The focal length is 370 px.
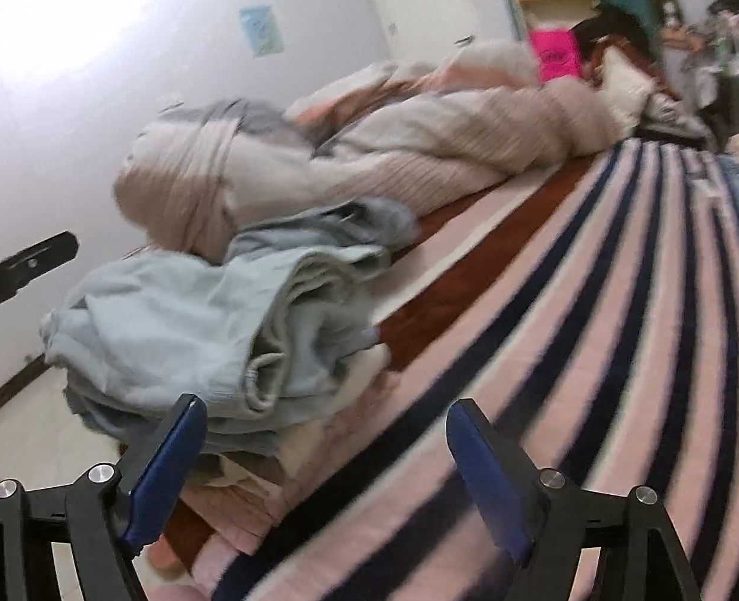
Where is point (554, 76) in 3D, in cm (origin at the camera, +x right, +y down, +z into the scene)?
(136.0, -155.2, 200.0)

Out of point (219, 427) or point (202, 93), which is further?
point (202, 93)

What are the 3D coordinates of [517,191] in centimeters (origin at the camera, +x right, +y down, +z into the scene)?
(31.5, -22.6, 70.7)

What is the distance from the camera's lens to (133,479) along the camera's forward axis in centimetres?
7.2

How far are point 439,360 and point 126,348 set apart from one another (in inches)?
11.41

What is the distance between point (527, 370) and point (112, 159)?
2.246m

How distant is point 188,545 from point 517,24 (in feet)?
10.734

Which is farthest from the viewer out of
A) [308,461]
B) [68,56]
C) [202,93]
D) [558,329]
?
[202,93]

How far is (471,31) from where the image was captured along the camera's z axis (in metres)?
2.399

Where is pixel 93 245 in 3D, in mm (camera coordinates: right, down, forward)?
(-1571, -327, 1658)

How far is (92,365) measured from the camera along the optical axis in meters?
0.232

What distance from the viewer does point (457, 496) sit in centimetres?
24.3

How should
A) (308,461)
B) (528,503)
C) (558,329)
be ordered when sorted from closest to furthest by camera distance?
(528,503), (308,461), (558,329)

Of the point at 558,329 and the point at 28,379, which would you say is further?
the point at 28,379

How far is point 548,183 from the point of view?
71.6 cm

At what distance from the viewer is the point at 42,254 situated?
0.152m

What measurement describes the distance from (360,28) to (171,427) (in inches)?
142.01

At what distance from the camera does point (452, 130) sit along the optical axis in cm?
65.2

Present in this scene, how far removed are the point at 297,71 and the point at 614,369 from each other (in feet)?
9.391

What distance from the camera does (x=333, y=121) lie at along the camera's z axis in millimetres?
699

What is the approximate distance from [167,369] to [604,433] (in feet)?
1.127

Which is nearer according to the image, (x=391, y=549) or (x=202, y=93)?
(x=391, y=549)

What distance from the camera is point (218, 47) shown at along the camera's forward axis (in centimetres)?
188.5
